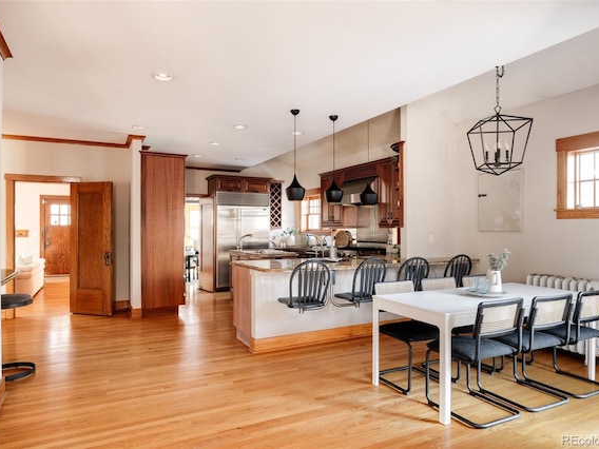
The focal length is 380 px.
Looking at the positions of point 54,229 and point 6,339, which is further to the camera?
point 54,229

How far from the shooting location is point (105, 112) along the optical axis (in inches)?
173

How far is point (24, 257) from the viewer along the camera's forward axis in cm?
766

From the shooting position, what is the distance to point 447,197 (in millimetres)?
5491

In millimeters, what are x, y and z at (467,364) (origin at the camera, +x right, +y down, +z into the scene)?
(1242, 1032, 2863)

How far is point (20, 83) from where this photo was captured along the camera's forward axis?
351cm

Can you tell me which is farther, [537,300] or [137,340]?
[137,340]

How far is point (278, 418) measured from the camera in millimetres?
2693

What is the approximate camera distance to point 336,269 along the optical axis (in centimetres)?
437

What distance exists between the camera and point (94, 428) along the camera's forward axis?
2540 millimetres

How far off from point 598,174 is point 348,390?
3.31 meters

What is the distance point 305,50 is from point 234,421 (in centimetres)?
272

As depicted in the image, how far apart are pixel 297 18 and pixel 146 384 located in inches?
122

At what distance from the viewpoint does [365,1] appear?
2268mm

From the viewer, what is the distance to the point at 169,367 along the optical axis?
3670 millimetres

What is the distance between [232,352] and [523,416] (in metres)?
2.67

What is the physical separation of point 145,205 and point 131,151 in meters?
0.82

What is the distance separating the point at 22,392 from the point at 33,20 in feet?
9.19

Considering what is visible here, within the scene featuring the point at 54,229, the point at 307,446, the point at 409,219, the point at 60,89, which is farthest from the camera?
the point at 54,229

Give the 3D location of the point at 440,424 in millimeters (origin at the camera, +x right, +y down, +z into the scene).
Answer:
(958, 1361, 2634)

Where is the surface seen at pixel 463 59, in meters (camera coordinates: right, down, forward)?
(1.30, -1.31, 3.07)

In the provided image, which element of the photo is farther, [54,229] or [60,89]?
[54,229]

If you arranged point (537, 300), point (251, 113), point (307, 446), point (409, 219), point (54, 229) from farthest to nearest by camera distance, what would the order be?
point (54, 229) → point (409, 219) → point (251, 113) → point (537, 300) → point (307, 446)
